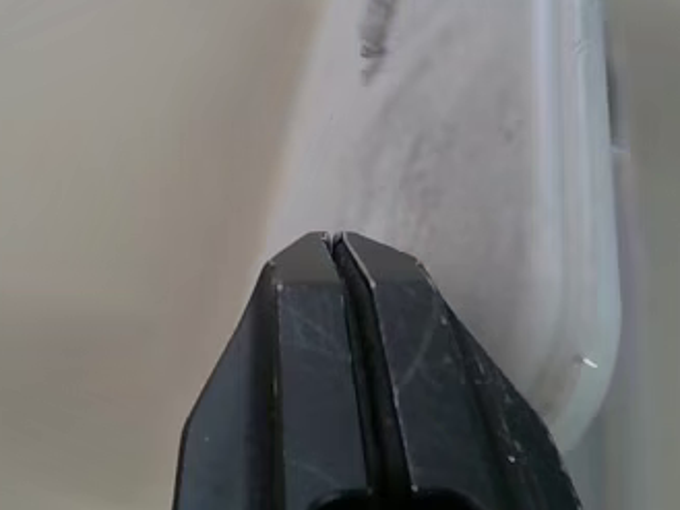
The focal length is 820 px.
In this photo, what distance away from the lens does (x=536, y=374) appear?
0.086 meters

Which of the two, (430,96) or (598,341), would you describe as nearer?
(598,341)

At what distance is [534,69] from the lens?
4.07 inches

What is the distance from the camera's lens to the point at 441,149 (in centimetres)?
11.0

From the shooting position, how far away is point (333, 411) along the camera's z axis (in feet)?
0.212

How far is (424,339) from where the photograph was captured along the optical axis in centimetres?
7.1

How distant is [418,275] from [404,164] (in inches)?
1.67

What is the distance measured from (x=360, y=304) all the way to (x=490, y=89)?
46 millimetres

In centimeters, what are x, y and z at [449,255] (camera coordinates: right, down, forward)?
(1.3, 0.0, 10.0)

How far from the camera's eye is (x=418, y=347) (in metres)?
0.070

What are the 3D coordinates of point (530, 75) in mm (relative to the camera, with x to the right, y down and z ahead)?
(24, -23, 103)

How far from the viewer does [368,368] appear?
0.069 metres

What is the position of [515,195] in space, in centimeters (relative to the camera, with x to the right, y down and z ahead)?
(2.0, -0.7, 9.5)

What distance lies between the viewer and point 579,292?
0.087 m

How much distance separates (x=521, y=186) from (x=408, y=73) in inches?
1.64

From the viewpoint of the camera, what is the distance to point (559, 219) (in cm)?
9.0

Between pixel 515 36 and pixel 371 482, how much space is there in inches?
2.75
